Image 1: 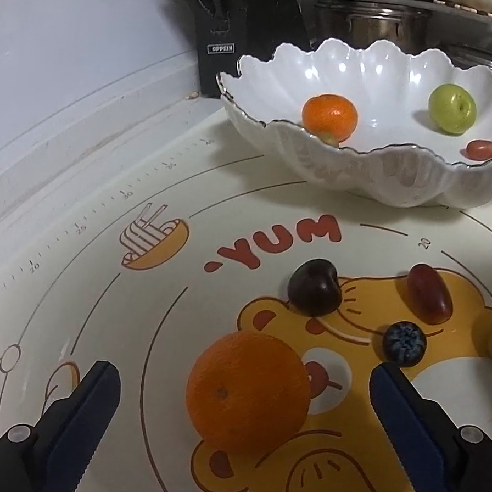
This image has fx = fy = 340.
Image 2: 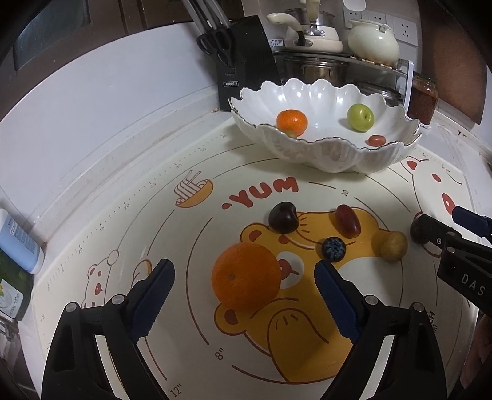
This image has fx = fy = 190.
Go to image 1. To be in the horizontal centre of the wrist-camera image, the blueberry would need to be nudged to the left.
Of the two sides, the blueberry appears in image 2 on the right.
